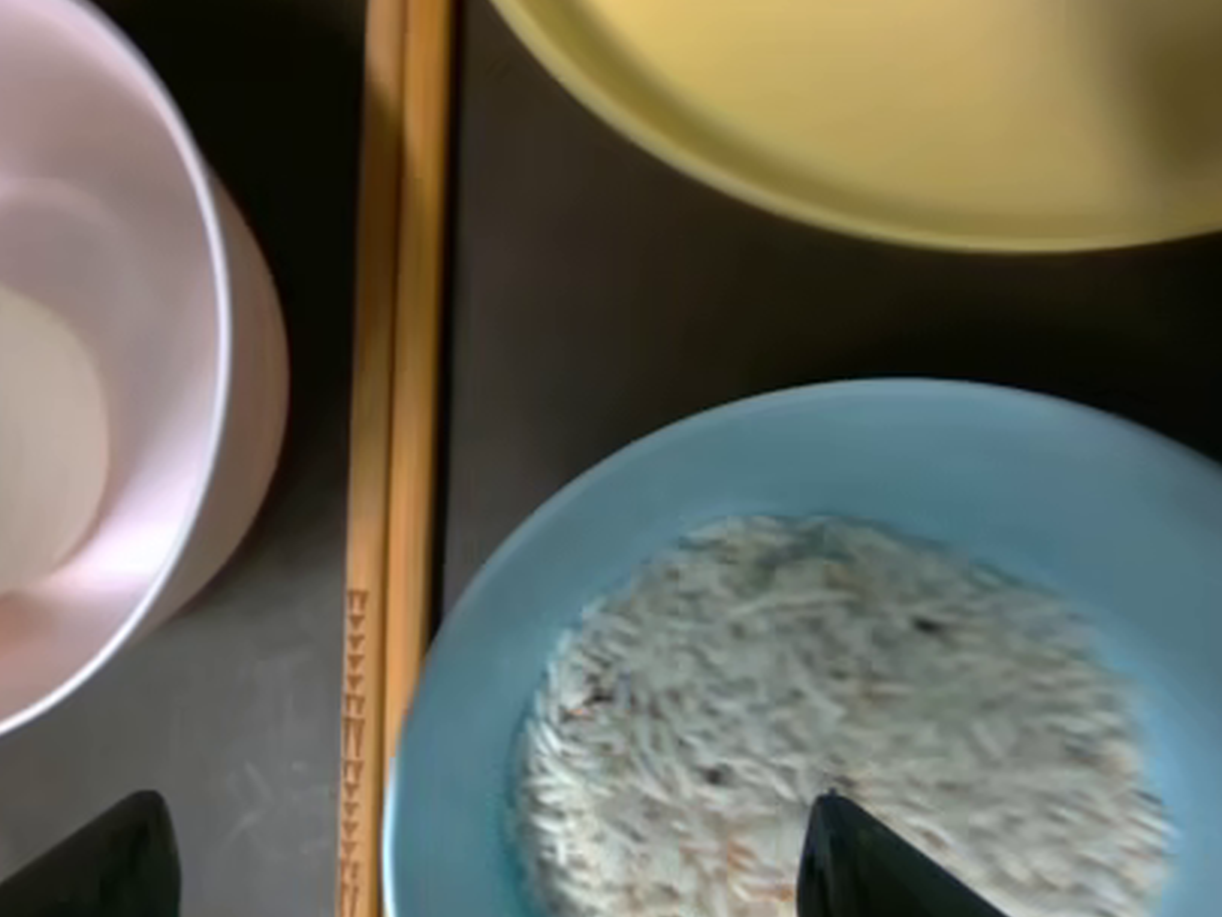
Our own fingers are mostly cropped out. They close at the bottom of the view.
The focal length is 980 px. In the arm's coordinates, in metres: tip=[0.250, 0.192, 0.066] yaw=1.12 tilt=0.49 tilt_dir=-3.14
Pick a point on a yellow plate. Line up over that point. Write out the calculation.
Yellow plate: pixel (930, 116)
Going straight down, the gripper lands at: (577, 733)
Gap right in the image ≈ 0.054 m
Gap up in the image ≈ 0.099 m
Image right, in the arm's axes = (cos(yaw), sin(yaw)) = (cos(1.12), sin(1.12)) = (0.436, 0.900)
Image up, in the arm's axes = (-sin(yaw), cos(yaw)) = (-0.900, 0.436)
Move = gap right × image right + gap up × image up = 0.054 × (0.436, 0.900) + 0.099 × (-0.900, 0.436) = (-0.066, 0.092) m
Goal = tip + move = (0.250, 0.192) + (-0.066, 0.092) = (0.184, 0.284) m
Distance to move = √((-0.066)² + 0.092²) = 0.113 m
Lined up before moving (within 0.02 m)? 0.113 ≥ 0.02, so no
